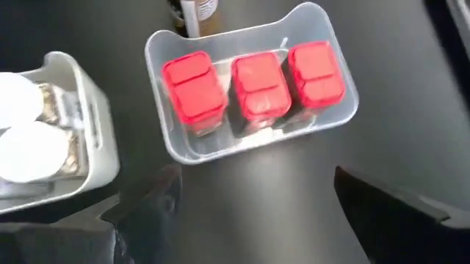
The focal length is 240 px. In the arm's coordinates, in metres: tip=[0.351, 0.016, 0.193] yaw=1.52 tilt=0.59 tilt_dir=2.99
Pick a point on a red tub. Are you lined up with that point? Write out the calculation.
Red tub: pixel (250, 95)
Going straight down, the gripper lands at: (236, 182)
Gap right in the picture ≈ 0.006 m
Gap up in the picture ≈ 0.077 m
Picture right, in the arm's axes = (cos(yaw), sin(yaw)) = (cos(1.52), sin(1.52)) = (0.051, 0.999)
Picture up, in the arm's axes = (-sin(yaw), cos(yaw)) = (-0.999, 0.051)
Move = gap right × picture right + gap up × picture up = 0.006 × (0.051, 0.999) + 0.077 × (-0.999, 0.051) = (-0.077, 0.010) m
New position = tip + move = (0.351, 0.016) + (-0.077, 0.010) = (0.274, 0.026) m
Length of the move = √((-0.077)² + 0.010²) = 0.078 m
Lined up (within 0.02 m)? 0.078 ≥ 0.02, so no
